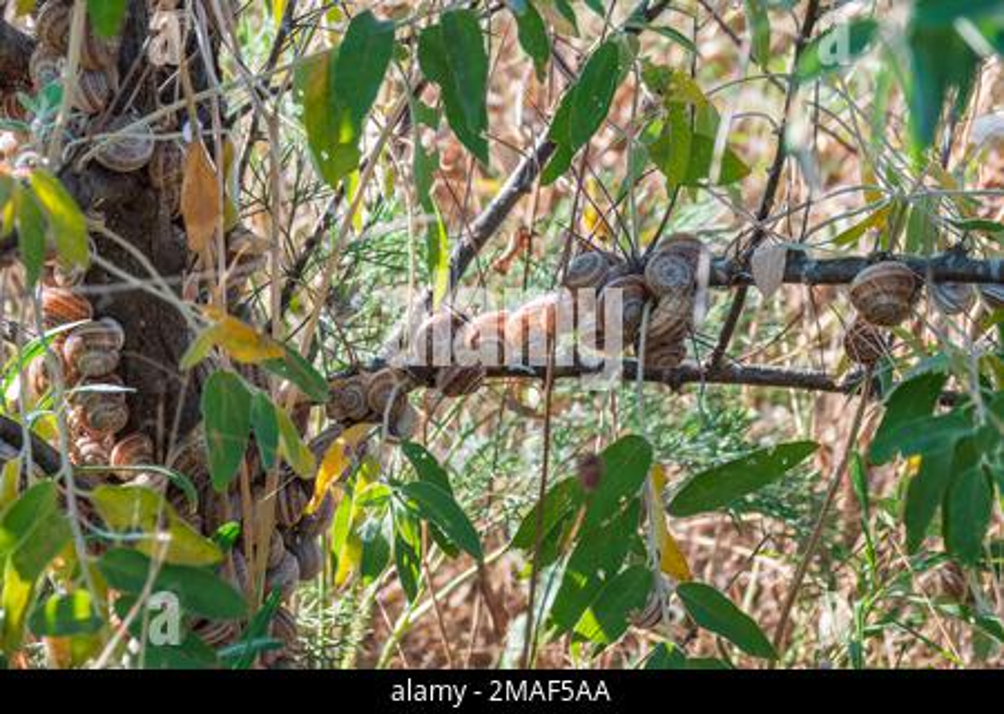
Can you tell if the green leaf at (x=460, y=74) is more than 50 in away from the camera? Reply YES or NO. NO
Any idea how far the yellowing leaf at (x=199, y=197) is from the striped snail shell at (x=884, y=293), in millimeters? 198 mm
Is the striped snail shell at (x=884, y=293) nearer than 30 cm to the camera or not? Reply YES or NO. NO
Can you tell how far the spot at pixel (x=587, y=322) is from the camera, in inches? 27.9 in
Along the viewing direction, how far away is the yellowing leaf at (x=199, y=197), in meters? 0.669 m
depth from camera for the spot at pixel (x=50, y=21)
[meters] 0.698 m
